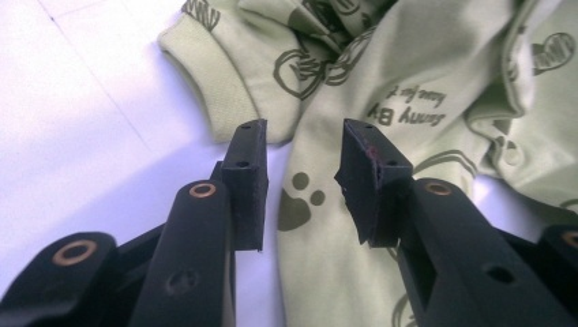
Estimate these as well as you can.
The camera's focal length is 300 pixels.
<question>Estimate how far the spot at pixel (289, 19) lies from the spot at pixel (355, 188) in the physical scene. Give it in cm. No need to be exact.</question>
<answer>Estimated: 10 cm.</answer>
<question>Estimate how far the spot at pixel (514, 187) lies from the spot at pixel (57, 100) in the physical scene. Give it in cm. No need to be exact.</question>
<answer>Estimated: 24 cm.</answer>
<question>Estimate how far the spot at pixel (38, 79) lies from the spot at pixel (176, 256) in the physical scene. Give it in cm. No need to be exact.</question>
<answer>Estimated: 12 cm.</answer>
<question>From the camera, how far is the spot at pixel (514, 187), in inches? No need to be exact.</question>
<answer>7 in from the camera.</answer>
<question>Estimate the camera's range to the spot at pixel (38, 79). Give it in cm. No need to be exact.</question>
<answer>The camera is 13 cm from the spot at pixel (38, 79).</answer>
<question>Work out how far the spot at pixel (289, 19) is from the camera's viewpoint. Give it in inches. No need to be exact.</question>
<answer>6 in.</answer>
